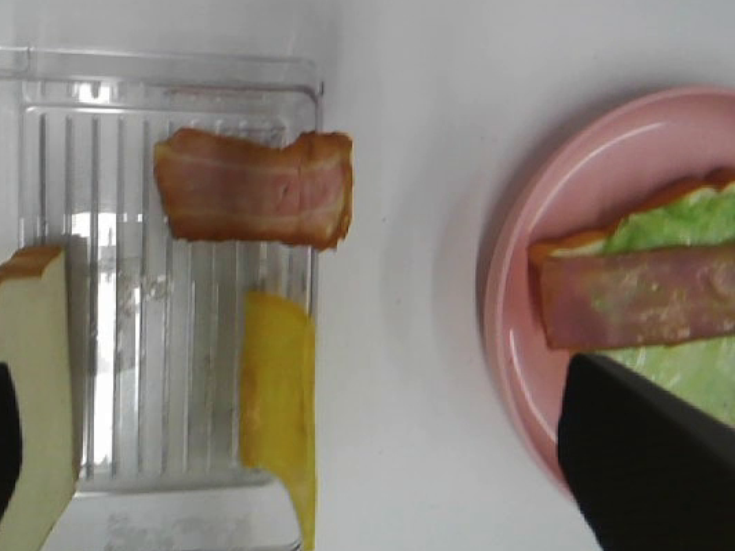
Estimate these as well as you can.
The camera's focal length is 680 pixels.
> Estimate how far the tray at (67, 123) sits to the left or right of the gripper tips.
My estimate is 9.6 cm to the left.
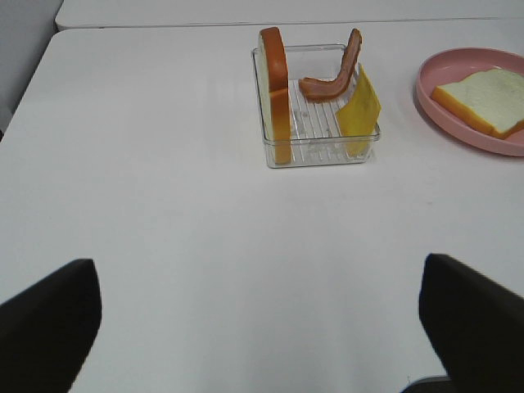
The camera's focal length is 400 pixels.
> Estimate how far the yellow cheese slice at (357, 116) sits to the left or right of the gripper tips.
My estimate is 12.5 cm to the right.
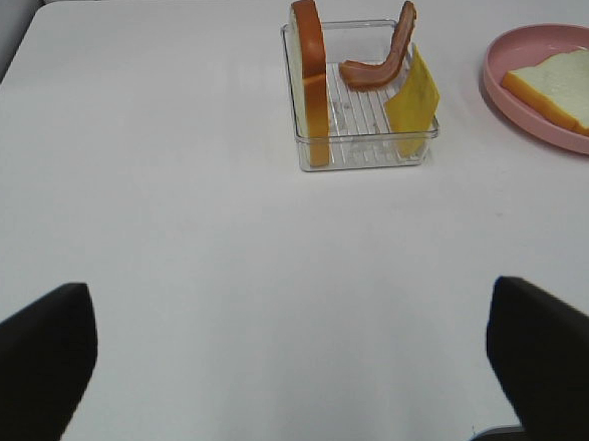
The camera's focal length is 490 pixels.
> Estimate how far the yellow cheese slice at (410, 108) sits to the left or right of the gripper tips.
My estimate is 12.5 cm to the right.
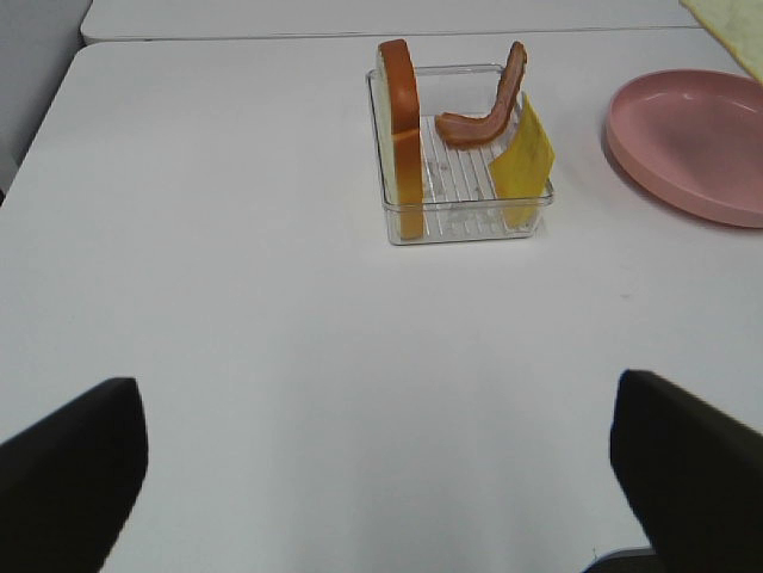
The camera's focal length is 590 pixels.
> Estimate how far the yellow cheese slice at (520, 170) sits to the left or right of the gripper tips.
My estimate is 12.5 cm to the right.
